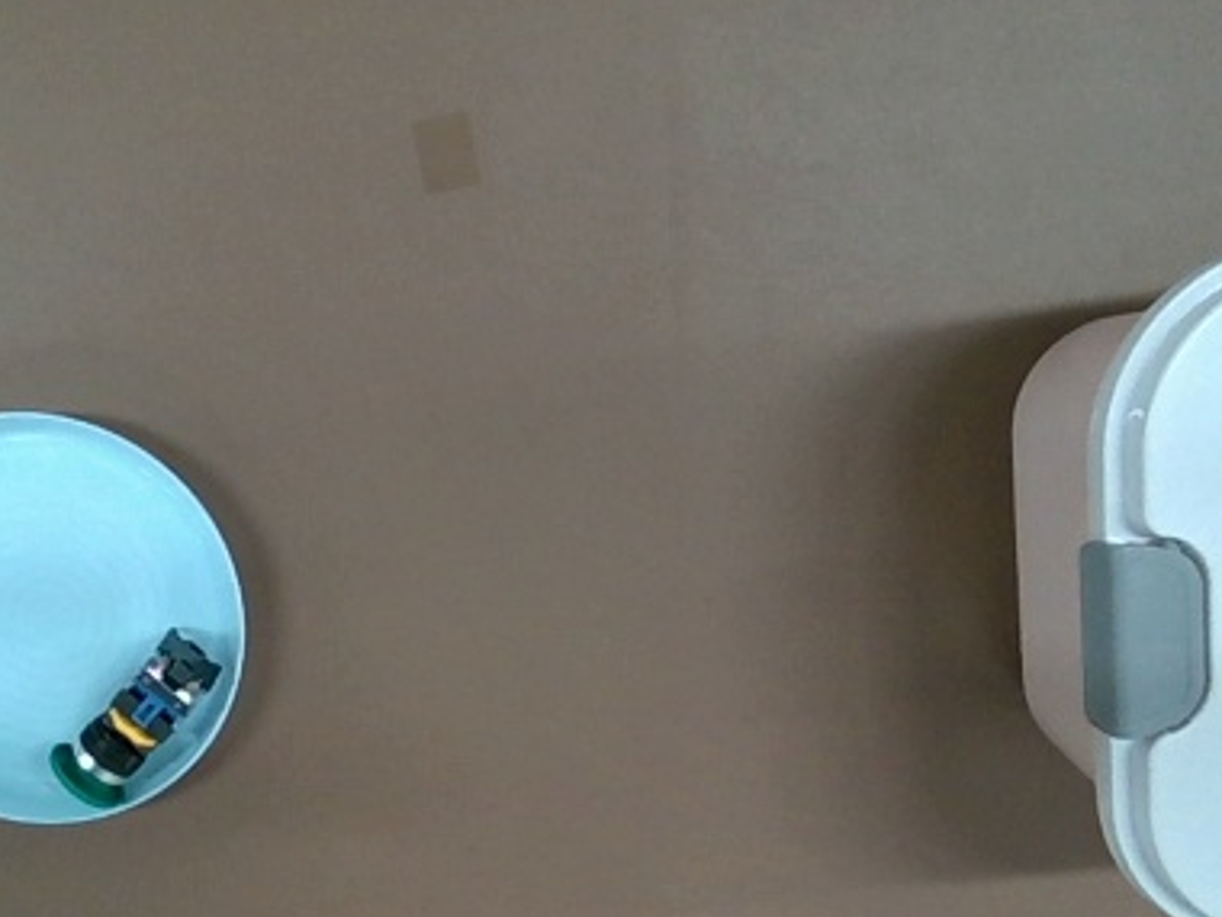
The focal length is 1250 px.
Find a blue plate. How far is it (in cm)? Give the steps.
Pixel: (14, 561)
Endpoints: (35, 413), (35, 822)
Size in pixels = 822 - 413 = 409 px
Physical size ≈ 18.4 cm
Distance from the camera = focal length × physical size / size in pixels = 1250 × 18.4 / 409 = 56.2 cm
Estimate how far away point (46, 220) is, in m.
0.53
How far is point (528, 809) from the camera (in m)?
0.58
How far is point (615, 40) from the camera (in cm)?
51.6
